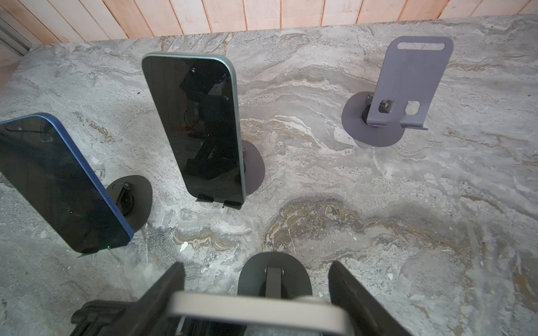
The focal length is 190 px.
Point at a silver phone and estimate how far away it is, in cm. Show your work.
Location: (255, 311)
Opposite edges: (169, 300), (349, 320)
Size in pixels = sqrt((349 - 169)^2 + (320 - 300)^2) = 181 px
True size: about 6.3 cm
Depth = focal length * true size / size in pixels = 190 * 6.3 / 181 = 6.6 cm
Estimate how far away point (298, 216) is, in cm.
23.4
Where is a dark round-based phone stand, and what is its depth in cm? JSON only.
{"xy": [273, 270], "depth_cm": 20.9}
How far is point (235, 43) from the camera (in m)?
0.358
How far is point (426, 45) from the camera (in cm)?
18.3
